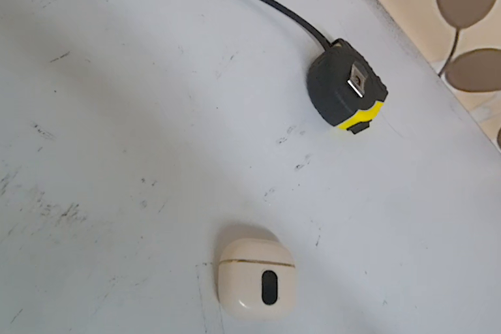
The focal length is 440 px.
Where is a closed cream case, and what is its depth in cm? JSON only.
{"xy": [256, 281], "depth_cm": 26.6}
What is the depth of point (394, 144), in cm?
44.9
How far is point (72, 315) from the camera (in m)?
0.214
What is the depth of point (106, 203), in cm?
24.3
